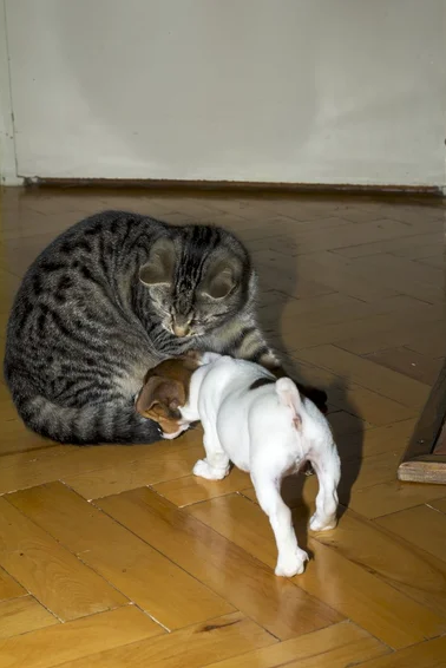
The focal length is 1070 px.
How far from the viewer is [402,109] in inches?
194

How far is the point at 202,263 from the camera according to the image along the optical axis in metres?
2.79

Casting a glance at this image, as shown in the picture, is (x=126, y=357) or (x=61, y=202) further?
(x=61, y=202)

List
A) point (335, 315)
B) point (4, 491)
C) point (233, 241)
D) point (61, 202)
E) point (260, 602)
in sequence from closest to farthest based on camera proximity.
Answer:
point (260, 602) < point (4, 491) < point (233, 241) < point (335, 315) < point (61, 202)

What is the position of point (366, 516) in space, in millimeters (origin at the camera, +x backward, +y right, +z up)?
(-2309, 309, -393)

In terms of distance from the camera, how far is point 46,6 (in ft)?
16.9

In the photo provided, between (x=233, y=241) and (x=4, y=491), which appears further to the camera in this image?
(x=233, y=241)

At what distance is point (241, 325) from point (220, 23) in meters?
2.47

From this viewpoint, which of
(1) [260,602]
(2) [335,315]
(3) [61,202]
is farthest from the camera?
(3) [61,202]

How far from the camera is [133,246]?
9.60 feet

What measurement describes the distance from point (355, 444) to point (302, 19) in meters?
2.80

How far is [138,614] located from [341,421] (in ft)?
3.12

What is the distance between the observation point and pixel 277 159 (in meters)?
5.13

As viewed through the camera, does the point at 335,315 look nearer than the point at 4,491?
No

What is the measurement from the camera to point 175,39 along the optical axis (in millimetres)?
5066

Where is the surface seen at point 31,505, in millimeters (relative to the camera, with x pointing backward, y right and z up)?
(-2402, -430, -385)

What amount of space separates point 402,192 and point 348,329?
1793 millimetres

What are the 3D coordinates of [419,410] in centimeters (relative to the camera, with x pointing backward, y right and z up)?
(-283, 52, -20)

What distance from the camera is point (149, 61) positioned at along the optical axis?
5144 millimetres

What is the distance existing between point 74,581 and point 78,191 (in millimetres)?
3401

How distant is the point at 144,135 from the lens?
524 centimetres

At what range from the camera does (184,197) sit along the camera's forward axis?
510 centimetres

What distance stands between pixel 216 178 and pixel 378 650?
3.65 meters
